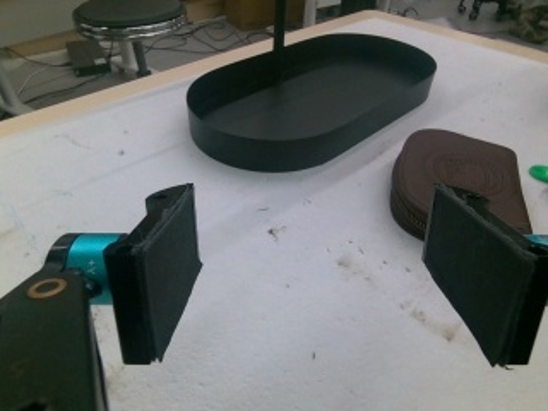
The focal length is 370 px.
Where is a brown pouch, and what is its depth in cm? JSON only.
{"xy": [444, 158], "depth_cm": 27.1}
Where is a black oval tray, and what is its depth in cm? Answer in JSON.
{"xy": [290, 105], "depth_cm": 38.2}
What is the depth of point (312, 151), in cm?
29.3
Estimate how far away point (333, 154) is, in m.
0.310
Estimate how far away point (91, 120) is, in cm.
35.2
